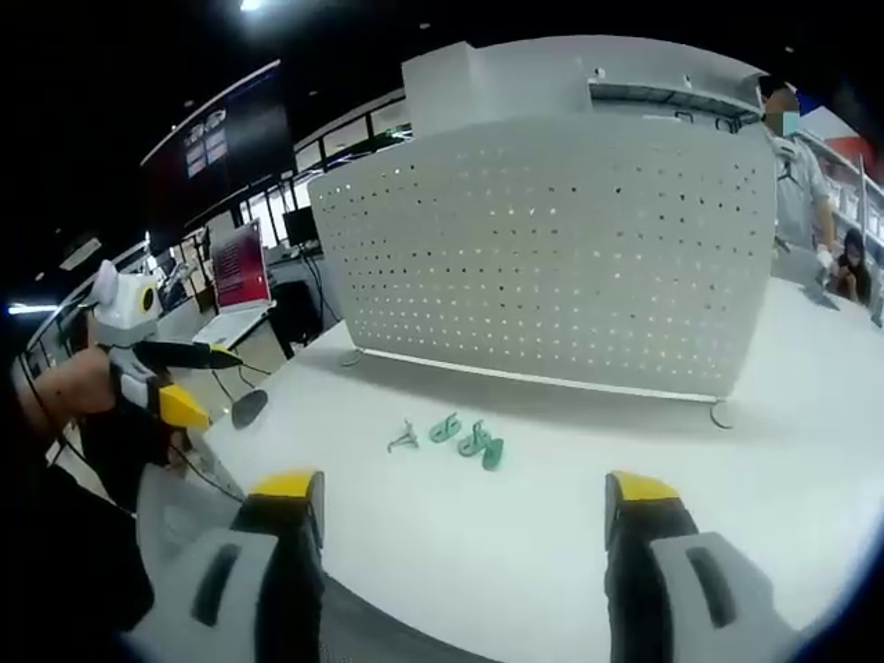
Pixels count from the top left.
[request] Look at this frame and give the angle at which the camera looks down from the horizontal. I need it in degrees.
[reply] 28
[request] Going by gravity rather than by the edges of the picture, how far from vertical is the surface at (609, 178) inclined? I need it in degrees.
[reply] 0
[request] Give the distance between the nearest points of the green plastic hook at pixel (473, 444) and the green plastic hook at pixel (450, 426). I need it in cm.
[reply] 2
